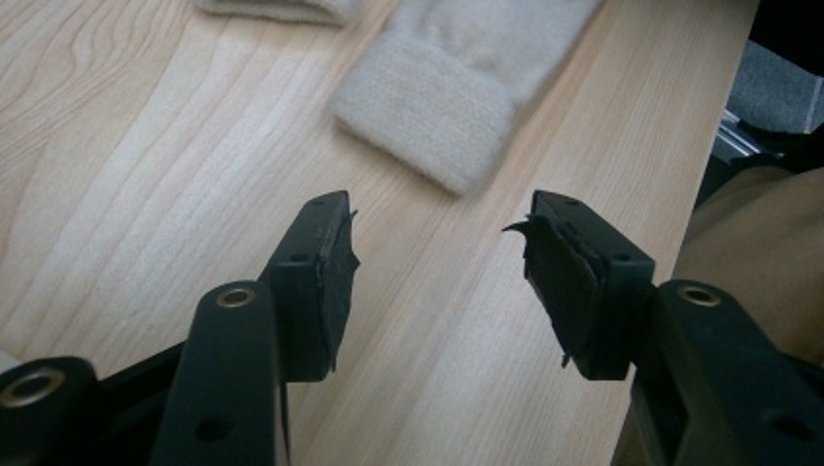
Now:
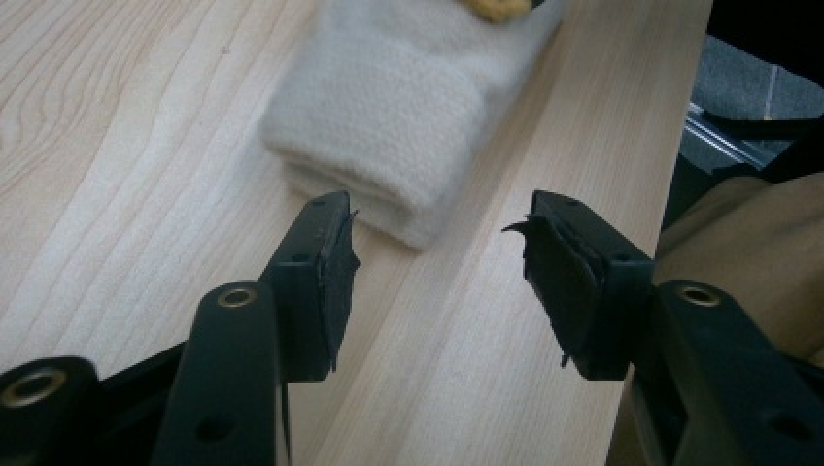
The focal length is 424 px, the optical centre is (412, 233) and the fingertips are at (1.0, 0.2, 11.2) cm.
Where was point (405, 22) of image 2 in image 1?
out of view
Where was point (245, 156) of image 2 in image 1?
[297, 95]
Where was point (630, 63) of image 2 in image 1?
[675, 41]
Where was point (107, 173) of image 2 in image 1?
[169, 99]
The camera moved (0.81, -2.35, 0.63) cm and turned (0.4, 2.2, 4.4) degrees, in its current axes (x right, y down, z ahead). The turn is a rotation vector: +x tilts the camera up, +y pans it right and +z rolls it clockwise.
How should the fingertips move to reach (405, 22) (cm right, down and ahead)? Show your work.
In image 1: out of view, so can't triangulate
Depth ~ 18.1 cm
Right of the camera = (x - centre x) * depth / focal length = (405 - 412) * 18.1 / 424 = -0.3 cm
Down from the camera = (y - centre y) * depth / focal length = (22 - 233) * 18.1 / 424 = -9.0 cm
From the fingertips = (right, down, depth) - fingertips = (-0.3, -9.0, 18.1) - (1.0, 0.2, 11.2) = (-1.3, -9.2, 6.9) cm
Is that point where the fingertips would close? no
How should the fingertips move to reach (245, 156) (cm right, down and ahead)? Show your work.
In image 1: (297, 95)
Lens distortion: small
With the camera's turn undone = (297, 95) rotated by (-0.4, -2.2, -4.4) degrees = (269, 107)
Shift in y = 107 - 156 = -49 px
Pixels from centre = 107 - 233 = -126 px
Depth = (focal length * move down - pixels from centre * move ahead) / shift = (424 * (-2.35) - (-126) * 0.63) / (-49) = (-996.4 - (-79.38)) / (-49) = -917.02 / (-49) = 18.7 cm
Right of the camera = (x - centre x) * depth / focal length = (245 - 412) * 18.7 / 424 = -7.4 cm
Down from the camera = (y - centre y) * depth / focal length = (156 - 233) * 18.7 / 424 = -3.4 cm
From the fingertips = (right, down, depth) - fingertips = (-7.4, -3.4, 18.7) - (1.0, 0.2, 11.2) = (-8.4, -3.6, 7.5) cm
Is that point where the fingertips would close? no
